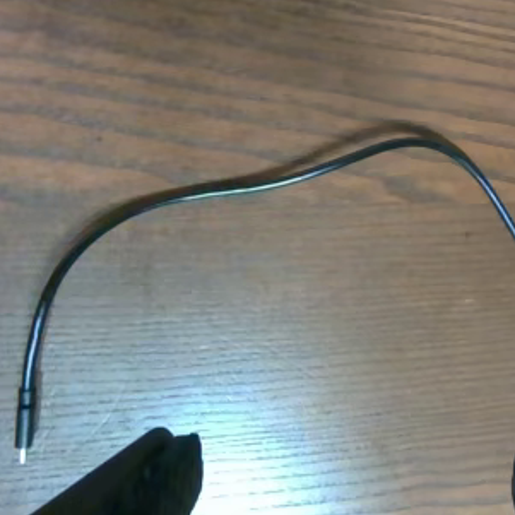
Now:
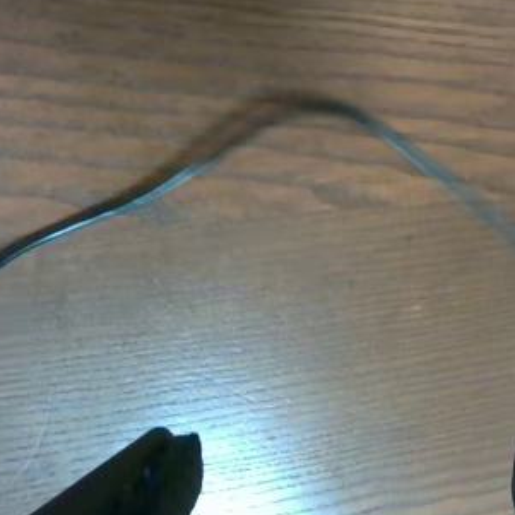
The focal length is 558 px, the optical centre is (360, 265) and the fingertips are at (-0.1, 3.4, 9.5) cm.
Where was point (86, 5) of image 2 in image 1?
out of view
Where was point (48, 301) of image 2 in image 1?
[136, 268]
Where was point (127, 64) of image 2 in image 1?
[225, 50]
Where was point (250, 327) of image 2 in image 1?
[316, 307]
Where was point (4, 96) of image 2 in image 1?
[113, 73]
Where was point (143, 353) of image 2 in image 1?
[217, 324]
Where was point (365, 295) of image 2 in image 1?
[422, 285]
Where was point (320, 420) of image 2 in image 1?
[372, 399]
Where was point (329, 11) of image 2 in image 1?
[413, 13]
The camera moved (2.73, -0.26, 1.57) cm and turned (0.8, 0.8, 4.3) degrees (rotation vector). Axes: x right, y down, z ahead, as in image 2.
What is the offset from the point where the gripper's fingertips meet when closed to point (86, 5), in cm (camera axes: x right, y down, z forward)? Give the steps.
In image 1: out of view, so can't triangulate
Depth ≈ 22.5 cm
Right of the camera ≈ -11.2 cm
Down from the camera ≈ -10.6 cm
From the fingertips = (right, down, depth) − fingertips = (-11.2, -10.6, 22.5) − (-0.1, 3.4, 9.5) = (-11.1, -14.0, 13.0) cm
Would the fingertips close on that exact spot? no
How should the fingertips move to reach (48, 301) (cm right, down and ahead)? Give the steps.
In image 1: (136, 268)
Lens distortion: small
Corrected for the turn = (136, 268) rotated by (-0.8, -0.8, -4.3) degrees = (128, 293)
Shift in x = 128 − 48 = 80 px
Pixels from centre = 128 − 360 = -232 px
Depth = (focal length × move right − pixels from centre × move ahead) / shift = (558 × 2.73 − (-232) × 1.57) / 80 = (1523.34 − (-364.24)) / 80 = 1887.58 / 80 = 23.6 cm
Right of the camera ≈ -13.4 cm
Down from the camera ≈ 1.5 cm
From the fingertips = (right, down, depth) − fingertips = (-13.4, 1.5, 23.6) − (-0.1, 3.4, 9.5) = (-13.3, -1.9, 14.1) cm
Would the fingertips close on that exact spot? no
